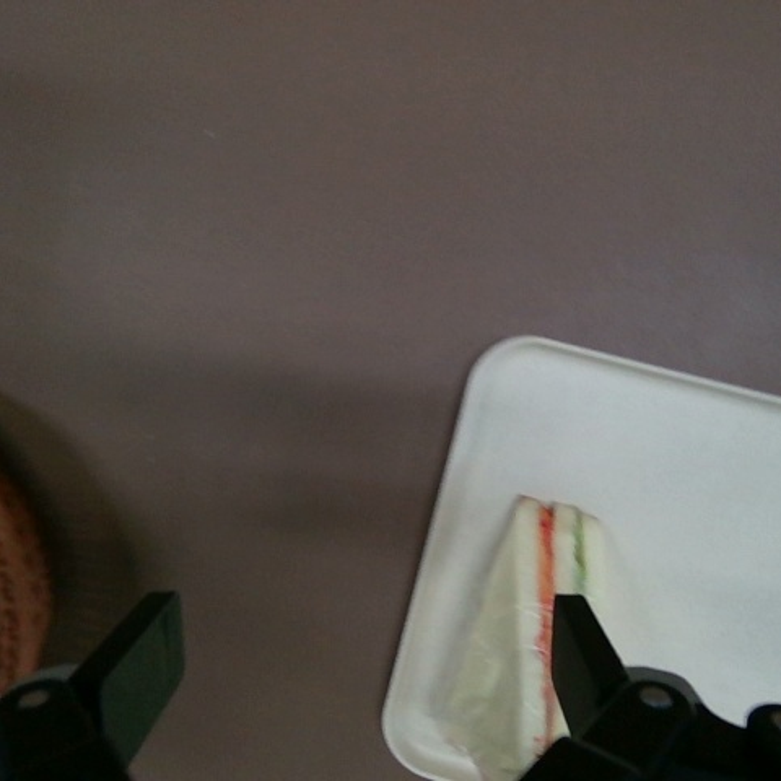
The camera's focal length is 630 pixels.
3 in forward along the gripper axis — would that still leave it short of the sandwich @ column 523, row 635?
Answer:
yes
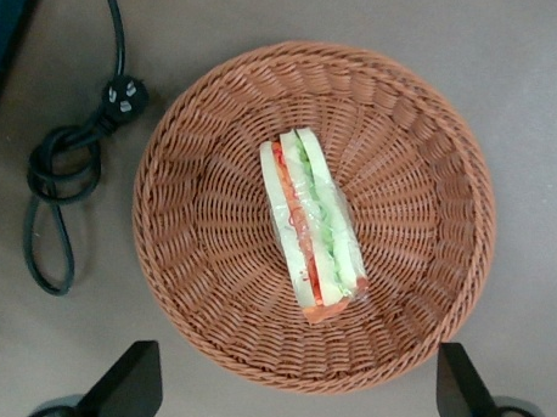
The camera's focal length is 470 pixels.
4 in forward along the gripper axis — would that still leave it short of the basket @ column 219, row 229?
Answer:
yes
